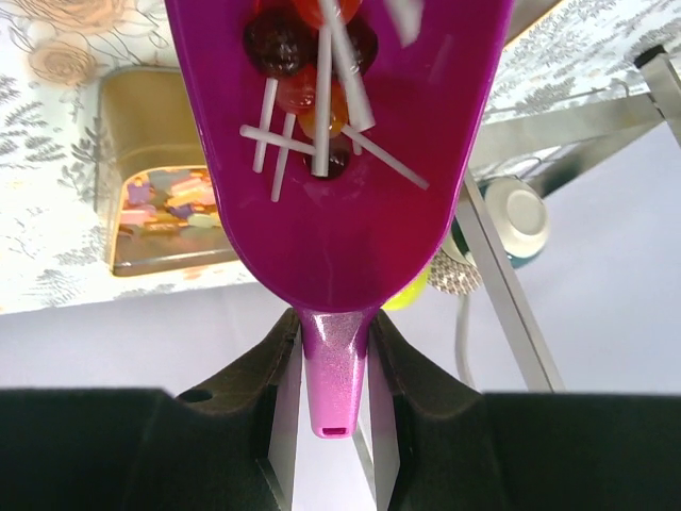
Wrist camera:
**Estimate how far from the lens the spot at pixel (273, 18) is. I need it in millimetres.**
Looks like 89 millimetres.

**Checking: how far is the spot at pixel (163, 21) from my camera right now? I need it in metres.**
I'd say 0.189 metres.

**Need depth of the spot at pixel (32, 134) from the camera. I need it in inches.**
About 9.1 inches.

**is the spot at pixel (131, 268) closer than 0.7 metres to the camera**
yes

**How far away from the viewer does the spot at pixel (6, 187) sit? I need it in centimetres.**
The depth is 26.9 centimetres.

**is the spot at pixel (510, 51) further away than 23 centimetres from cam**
yes

